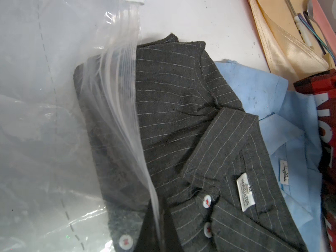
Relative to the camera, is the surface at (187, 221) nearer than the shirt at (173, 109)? Yes.
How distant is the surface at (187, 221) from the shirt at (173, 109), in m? I'd say 0.105 metres.
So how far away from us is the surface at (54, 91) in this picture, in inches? The camera is 5.5 inches from the surface at (54, 91).
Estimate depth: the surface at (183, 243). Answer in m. 0.131 metres.
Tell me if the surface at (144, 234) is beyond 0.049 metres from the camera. Yes.
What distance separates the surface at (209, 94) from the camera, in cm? Depth: 19.1 centimetres.
